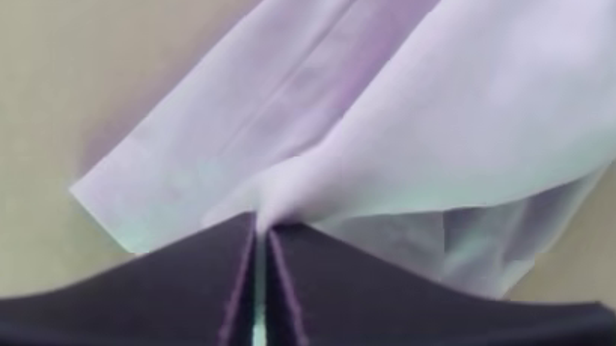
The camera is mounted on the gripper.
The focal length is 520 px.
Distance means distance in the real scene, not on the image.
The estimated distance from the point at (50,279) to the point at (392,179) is 128 millimeters.
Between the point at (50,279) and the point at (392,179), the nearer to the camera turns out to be the point at (392,179).
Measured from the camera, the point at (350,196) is 130 millimeters away.
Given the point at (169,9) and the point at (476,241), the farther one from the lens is the point at (476,241).
